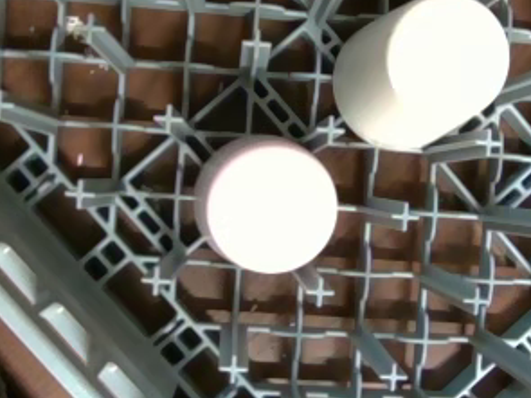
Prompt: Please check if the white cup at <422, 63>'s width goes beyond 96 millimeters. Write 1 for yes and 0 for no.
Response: 0

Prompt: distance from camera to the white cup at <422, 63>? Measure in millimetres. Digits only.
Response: 258

